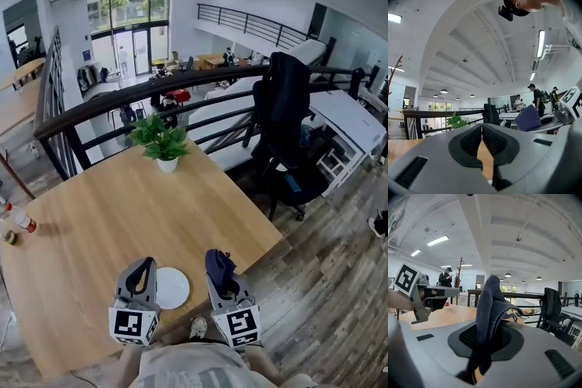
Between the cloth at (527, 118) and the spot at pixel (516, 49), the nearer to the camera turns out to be the cloth at (527, 118).
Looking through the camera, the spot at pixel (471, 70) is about 381 centimetres away.
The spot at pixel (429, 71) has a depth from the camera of 286 centimetres.
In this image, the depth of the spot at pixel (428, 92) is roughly 445 centimetres.
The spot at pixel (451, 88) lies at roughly 559 centimetres from the camera.
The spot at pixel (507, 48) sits 193 centimetres from the camera.
